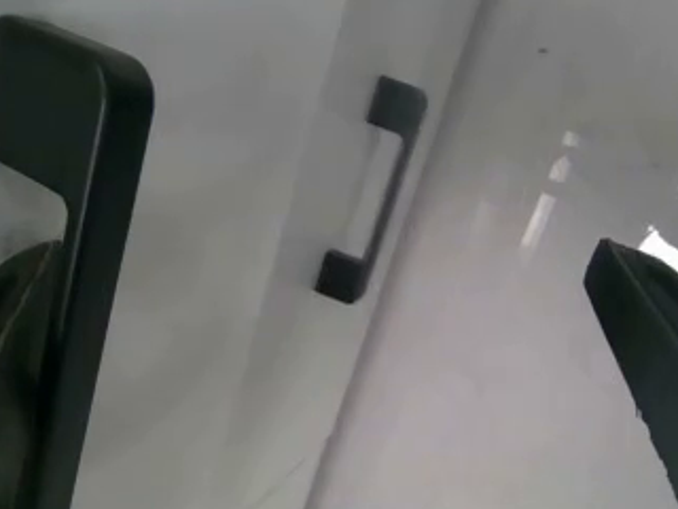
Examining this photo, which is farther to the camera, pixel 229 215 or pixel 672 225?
pixel 672 225

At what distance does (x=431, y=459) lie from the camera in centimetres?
55.8

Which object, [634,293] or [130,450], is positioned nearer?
[634,293]

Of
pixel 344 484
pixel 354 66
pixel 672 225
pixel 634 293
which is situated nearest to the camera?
pixel 634 293

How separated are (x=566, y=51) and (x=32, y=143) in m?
0.43

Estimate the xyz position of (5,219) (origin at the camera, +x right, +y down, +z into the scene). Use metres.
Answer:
(-0.074, -0.008, 0.147)

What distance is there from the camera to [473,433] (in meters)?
0.54

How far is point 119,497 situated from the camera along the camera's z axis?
23.8cm

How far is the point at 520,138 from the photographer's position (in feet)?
1.65

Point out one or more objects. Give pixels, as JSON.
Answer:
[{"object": "drawer handle", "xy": [66, 312]}]

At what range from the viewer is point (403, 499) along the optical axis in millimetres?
571

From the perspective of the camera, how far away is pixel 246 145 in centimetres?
23.2

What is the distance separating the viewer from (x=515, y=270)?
0.52 m

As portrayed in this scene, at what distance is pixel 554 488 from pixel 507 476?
0.04 meters

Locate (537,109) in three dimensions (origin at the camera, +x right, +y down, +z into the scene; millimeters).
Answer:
(134, -99, 498)

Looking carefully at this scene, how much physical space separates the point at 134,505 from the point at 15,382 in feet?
0.57

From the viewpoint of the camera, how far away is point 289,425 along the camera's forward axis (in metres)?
0.39

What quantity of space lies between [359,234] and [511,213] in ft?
0.65
